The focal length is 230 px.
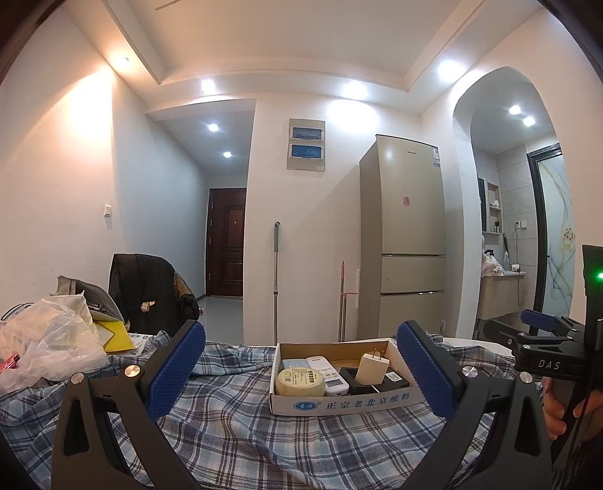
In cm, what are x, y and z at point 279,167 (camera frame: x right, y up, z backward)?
(-18.3, 73.1, -184.8)

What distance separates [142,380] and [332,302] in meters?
1.852

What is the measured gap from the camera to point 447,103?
146.0 cm

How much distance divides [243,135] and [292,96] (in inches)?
44.90

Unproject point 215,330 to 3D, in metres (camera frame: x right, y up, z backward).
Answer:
(-1.034, -0.917, -2.566)

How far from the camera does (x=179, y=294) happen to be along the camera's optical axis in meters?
1.395

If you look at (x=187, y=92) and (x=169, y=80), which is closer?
(x=169, y=80)

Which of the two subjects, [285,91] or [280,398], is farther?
[285,91]

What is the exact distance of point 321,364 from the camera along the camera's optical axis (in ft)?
1.309

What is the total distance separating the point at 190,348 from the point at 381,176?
5.003 ft

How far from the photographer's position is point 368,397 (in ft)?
0.874

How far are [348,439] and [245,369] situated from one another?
24.5 centimetres

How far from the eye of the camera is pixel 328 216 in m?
1.871

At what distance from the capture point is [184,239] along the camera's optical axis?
3.356m

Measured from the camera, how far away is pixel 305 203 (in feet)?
6.106

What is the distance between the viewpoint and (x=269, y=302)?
182.4 cm

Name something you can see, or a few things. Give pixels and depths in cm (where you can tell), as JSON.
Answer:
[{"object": "white plug adapter", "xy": [372, 368], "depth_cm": 32.2}, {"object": "dark jacket", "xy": [151, 290], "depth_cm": 127.0}, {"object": "white remote", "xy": [327, 375]}, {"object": "crumpled plastic bag", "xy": [49, 347]}, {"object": "shallow cardboard box", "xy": [341, 404], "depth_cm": 26.6}, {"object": "round cream tin", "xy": [300, 382], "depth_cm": 28.9}]

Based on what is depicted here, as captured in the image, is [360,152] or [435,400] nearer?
[435,400]
